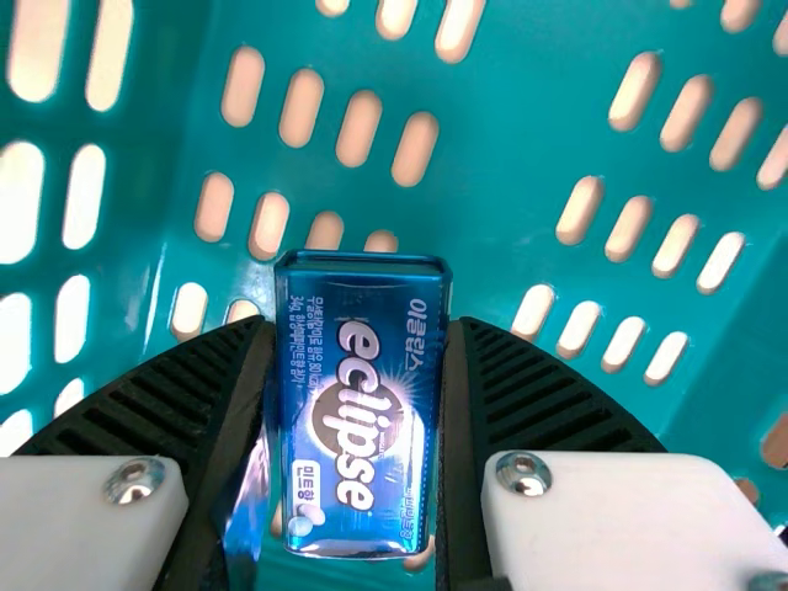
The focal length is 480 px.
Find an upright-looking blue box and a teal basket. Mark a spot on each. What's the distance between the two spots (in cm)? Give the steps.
Upright-looking blue box: at (362, 317), depth: about 10.8 cm
Teal basket: at (586, 153), depth: about 14.8 cm
Gap across the image: about 8.2 cm
Depth gap = 14.8 - 10.8 = 4.0 cm
Total distance = sqrt(gap across the image^2 + depth gap^2) = sqrt(8.2^2 + 4.0^2) = 9.1 cm
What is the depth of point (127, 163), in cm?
12.4
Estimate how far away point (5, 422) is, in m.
0.12
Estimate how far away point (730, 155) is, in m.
0.15
